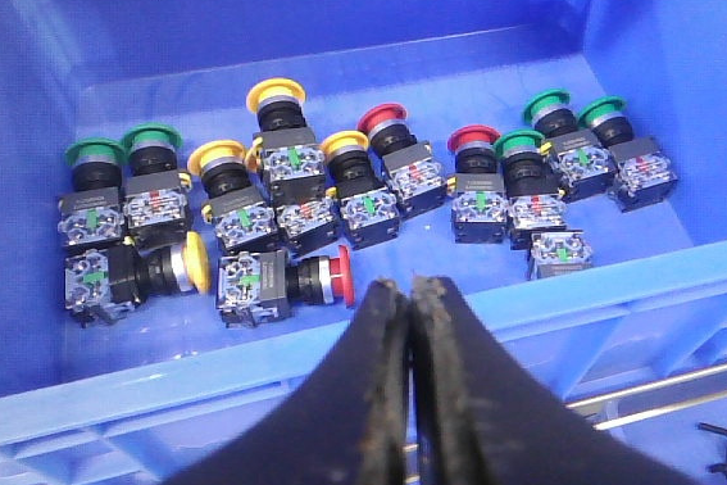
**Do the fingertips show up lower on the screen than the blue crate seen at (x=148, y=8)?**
Yes.

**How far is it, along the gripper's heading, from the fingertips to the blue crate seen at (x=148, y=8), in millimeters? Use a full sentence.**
In the pointing direction, the distance still to close between the jaws and the blue crate seen at (x=148, y=8) is 354 mm.

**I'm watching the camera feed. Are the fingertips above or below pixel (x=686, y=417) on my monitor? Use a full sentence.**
The fingertips appear above pixel (x=686, y=417) in the shot.

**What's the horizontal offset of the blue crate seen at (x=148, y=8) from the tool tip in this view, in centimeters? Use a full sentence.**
The left/right displacement of the blue crate seen at (x=148, y=8) relative to the tool tip is 17.2 cm to the left.

